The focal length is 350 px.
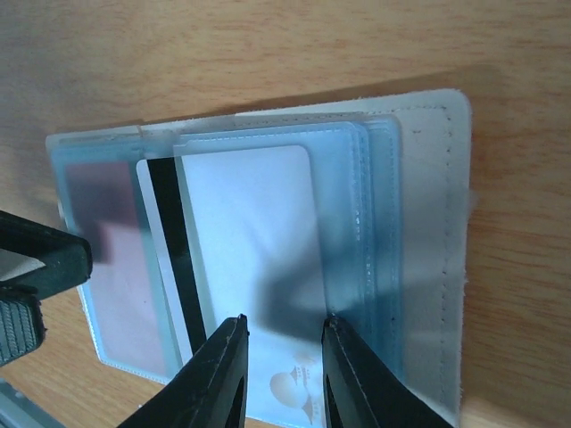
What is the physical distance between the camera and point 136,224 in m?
0.124

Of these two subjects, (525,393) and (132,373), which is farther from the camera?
(132,373)

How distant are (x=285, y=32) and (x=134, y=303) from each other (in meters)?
0.111

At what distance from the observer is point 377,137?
0.078 metres

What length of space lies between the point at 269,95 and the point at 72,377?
20.3 cm

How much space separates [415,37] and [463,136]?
0.024 m

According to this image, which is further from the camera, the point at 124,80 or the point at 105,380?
the point at 105,380

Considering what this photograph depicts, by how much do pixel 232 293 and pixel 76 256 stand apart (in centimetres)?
6.6

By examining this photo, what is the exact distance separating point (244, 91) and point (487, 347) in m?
0.090

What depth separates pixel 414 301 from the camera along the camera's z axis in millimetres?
85

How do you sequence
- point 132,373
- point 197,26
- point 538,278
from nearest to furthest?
point 538,278, point 197,26, point 132,373

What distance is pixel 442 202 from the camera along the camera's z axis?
78 mm

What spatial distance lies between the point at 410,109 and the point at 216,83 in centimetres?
5.6

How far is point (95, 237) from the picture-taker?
13.9cm

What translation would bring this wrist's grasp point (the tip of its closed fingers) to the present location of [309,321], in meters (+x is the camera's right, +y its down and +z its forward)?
(0.007, -0.004, 0.000)

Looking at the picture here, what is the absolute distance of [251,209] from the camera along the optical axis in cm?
9.4

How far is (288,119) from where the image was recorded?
0.091 m

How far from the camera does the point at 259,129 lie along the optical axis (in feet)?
0.300

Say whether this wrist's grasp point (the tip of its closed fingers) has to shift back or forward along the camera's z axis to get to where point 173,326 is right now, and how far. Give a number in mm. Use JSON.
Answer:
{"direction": "forward", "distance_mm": 32}

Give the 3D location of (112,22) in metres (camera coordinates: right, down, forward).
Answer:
(-0.057, -0.064, 0.117)

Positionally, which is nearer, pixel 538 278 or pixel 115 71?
pixel 538 278

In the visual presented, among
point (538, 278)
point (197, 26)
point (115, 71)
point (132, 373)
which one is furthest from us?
point (132, 373)

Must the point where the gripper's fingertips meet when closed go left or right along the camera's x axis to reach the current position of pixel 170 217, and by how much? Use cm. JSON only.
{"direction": "left", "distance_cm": 3.6}

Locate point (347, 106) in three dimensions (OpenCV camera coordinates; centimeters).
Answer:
(1.5, -2.5, 8.4)

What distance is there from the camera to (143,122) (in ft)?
0.397

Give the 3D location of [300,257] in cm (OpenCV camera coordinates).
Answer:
(0.4, 1.2, 9.1)

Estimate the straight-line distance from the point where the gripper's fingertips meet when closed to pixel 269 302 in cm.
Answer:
1.0
